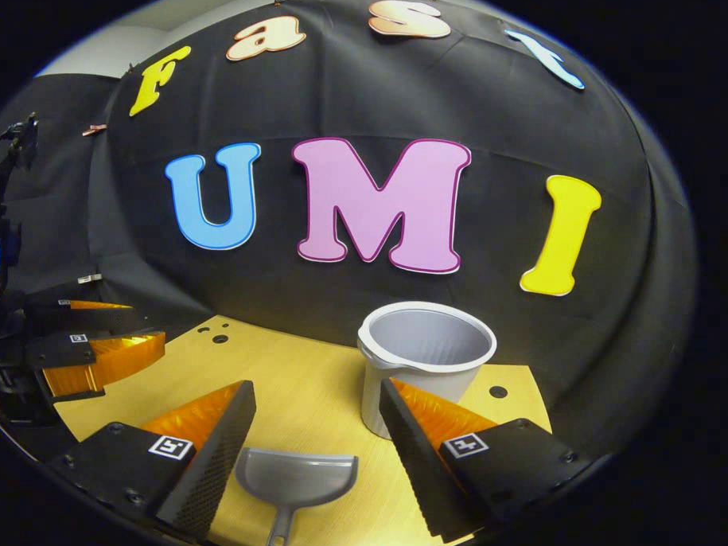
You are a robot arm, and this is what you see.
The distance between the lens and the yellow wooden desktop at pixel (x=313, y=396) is 49.6 centimetres.
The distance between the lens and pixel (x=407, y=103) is 35.2 centimetres.
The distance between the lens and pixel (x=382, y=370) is 33.8 centimetres.
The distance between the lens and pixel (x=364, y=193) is 45.7 centimetres.
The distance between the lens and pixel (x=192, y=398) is 40.9 centimetres.
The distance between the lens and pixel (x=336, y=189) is 46.2 centimetres.
